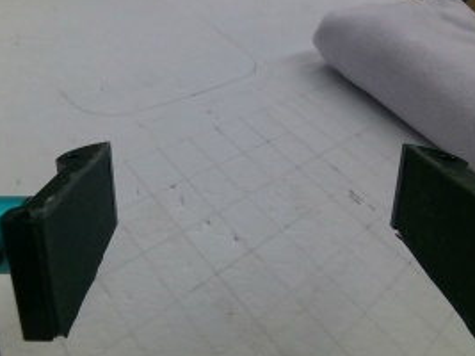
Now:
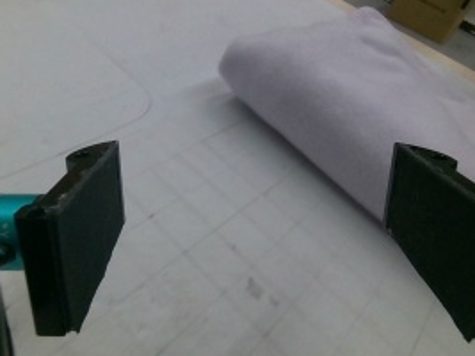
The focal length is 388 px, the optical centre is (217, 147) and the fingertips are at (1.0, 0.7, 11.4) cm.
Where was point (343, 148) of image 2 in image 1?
[427, 97]
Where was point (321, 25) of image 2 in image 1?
[402, 6]
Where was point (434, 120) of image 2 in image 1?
out of view
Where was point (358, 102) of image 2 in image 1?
[441, 60]
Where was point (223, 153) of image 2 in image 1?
[319, 104]
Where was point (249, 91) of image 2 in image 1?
[341, 55]
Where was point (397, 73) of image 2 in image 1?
out of view
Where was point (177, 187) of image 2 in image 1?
[285, 124]
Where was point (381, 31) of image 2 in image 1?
[459, 11]
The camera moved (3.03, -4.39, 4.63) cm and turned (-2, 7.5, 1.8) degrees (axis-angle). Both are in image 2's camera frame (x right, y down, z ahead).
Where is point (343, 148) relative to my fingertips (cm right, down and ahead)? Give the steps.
In image 1: (427, 97)
Lens distortion: small
Without the rotation = (427, 97) rotated by (2, -7.5, -1.8) degrees = (364, 81)
Shift in y = 81 - 148 = -67 px
Pixels from centre = 81 - 147 = -66 px
Depth = (focal length * move down - pixels from centre * move ahead) / shift = (388 * (-4.39) - (-66) * 4.63) / (-67) = (-1703.32 - (-305.58)) / (-67) = -1397.74 / (-67) = 20.9 cm
Right of the camera = (x - centre x) * depth / focal length = (343 - 217) * 20.9 / 388 = 6.8 cm
Down from the camera = (y - centre y) * depth / focal length = (148 - 147) * 20.9 / 388 = 0.1 cm
Offset = (right, down, depth) - fingertips = (6.8, 0.1, 20.9) - (1.0, 0.7, 11.4) = (5.8, -0.6, 9.5) cm
Between the fingers? no
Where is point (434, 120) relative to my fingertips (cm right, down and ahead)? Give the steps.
In image 1: out of view, so can't triangulate
Depth ≈ 23.0 cm
Right of the camera ≈ 13.0 cm
Down from the camera ≈ -1.7 cm
Offset = (right, down, depth) - fingertips = (13.0, -1.7, 23.0) - (1.0, 0.7, 11.4) = (12.0, -2.4, 11.6) cm
Between the fingers? no
